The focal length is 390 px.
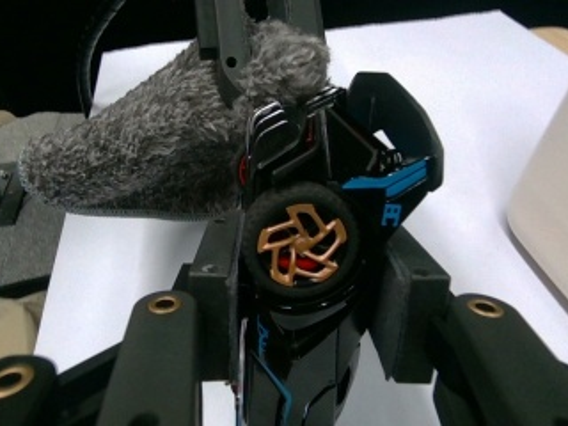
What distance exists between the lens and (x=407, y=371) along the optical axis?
78mm

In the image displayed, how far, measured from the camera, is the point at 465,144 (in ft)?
1.070

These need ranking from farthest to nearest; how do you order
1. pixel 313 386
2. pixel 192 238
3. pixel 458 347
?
pixel 192 238 > pixel 313 386 > pixel 458 347

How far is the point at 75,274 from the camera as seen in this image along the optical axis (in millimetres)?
232

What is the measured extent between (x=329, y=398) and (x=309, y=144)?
6.0 centimetres

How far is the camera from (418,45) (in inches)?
17.85

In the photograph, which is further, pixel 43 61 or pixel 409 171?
pixel 43 61

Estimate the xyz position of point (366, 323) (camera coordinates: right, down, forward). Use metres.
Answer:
(0.019, 0.026, 0.090)

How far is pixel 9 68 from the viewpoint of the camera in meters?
1.069

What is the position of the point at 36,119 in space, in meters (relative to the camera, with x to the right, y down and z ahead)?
(-0.989, -0.373, 1.479)

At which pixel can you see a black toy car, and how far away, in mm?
(313, 256), 80 mm

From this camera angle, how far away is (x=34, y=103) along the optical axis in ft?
3.822

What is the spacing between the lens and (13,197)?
1.172 meters

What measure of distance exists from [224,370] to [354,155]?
50mm

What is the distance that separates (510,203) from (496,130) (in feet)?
0.372

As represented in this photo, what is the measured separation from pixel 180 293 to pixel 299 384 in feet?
0.129

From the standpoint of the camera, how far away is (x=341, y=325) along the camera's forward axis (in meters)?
0.086
